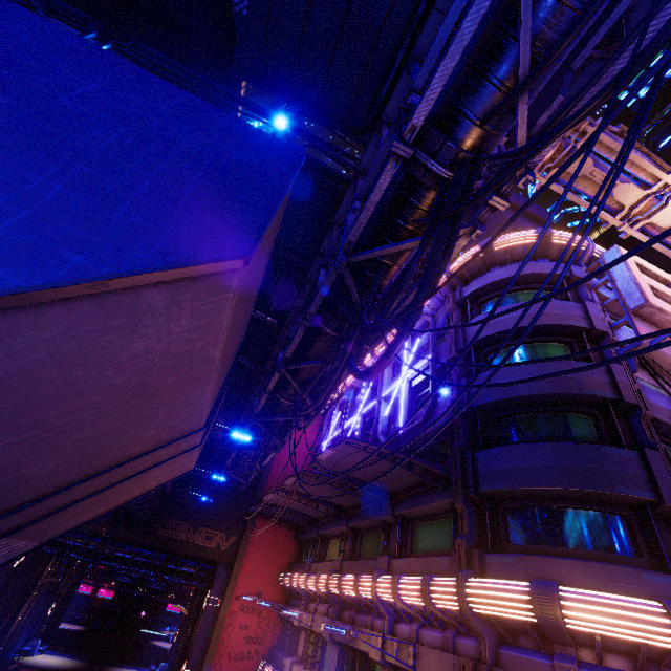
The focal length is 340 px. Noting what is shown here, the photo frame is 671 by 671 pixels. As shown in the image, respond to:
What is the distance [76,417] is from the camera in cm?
459

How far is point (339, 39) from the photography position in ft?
27.8

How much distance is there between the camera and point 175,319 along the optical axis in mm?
3949

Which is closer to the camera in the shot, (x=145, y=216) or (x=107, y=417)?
(x=145, y=216)

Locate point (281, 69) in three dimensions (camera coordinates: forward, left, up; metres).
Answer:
(9.18, 1.48, 7.27)

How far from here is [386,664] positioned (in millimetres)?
11883

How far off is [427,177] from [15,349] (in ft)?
19.8

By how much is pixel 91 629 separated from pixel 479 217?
2666 inches

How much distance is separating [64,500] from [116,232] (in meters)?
7.02

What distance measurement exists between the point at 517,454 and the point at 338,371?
6801mm

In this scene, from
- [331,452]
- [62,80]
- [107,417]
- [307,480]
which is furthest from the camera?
[307,480]

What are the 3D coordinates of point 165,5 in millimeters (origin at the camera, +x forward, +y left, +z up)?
(46656, 23693, 45854)

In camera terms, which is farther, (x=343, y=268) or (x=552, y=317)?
(x=552, y=317)

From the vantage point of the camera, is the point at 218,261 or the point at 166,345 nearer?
the point at 218,261

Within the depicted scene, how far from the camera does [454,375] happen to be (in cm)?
1395

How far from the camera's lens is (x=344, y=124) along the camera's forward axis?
9836mm

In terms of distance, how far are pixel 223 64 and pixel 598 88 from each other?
216 feet

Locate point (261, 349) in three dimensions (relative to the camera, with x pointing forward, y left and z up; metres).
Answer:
(19.75, 4.35, -0.83)

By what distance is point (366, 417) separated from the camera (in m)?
22.1

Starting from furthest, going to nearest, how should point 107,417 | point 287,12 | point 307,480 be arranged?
1. point 307,480
2. point 287,12
3. point 107,417

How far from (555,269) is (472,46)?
3.88 meters

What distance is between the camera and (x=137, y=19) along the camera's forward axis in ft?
147

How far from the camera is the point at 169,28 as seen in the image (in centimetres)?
4697
